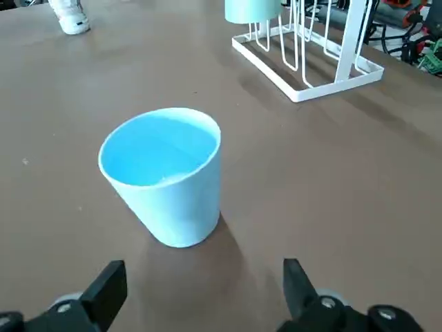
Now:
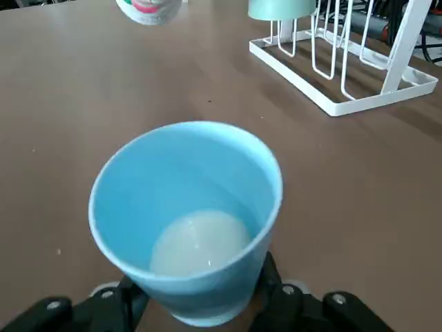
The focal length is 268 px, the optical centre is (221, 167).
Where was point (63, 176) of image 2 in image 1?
[76, 157]
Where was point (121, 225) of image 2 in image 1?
[124, 177]
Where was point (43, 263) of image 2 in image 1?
[68, 217]
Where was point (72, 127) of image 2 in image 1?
[80, 118]
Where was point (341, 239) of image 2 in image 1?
[288, 193]
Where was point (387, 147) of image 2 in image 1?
[335, 126]
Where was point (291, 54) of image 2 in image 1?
[267, 48]
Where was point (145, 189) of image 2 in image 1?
[140, 156]
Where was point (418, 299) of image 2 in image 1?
[334, 228]
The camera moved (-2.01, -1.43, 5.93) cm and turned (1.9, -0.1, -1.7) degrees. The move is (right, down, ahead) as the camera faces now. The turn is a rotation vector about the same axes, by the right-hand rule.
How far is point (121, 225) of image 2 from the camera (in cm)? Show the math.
In image 1: (124, 177)
Lens distortion: small
With the camera's turn undone = (124, 177) rotated by (-1.9, 0.1, 1.7) degrees = (124, 183)
Disparity in y = 183 − 225 = -42 px
Pixels from centre = 183 − 167 = 16 px
Depth = (focal length × move down − pixels from centre × move ahead) / disparity = (268 × (-1.43) − 16 × 5.93) / (-42) = (-383.24 − 94.88) / (-42) = -478.12 / (-42) = 11.4 cm
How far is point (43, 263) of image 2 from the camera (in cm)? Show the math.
In image 1: (68, 217)
Lens distortion: small
With the camera's turn undone = (68, 217) rotated by (-1.9, 0.1, 1.7) degrees = (66, 222)
Disparity in y = 222 − 263 = -41 px
Pixels from centre = 222 − 167 = 55 px
Depth = (focal length × move down − pixels from centre × move ahead) / disparity = (268 × (-1.43) − 55 × 5.93) / (-41) = (-383.24 − 326.15) / (-41) = -709.39 / (-41) = 17.3 cm
